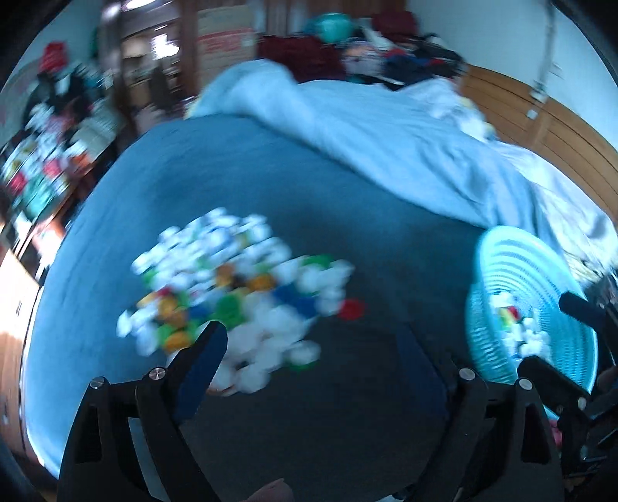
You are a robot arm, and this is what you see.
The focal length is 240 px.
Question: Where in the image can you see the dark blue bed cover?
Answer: x=348, y=406

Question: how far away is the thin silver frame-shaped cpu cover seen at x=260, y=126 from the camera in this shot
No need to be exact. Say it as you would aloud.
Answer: no thin silver frame-shaped cpu cover in view

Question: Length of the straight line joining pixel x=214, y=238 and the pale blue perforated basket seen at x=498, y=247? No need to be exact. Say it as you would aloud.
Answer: forty-nine centimetres

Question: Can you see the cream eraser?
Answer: no

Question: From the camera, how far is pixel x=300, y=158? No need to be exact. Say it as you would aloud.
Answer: sixty-four centimetres

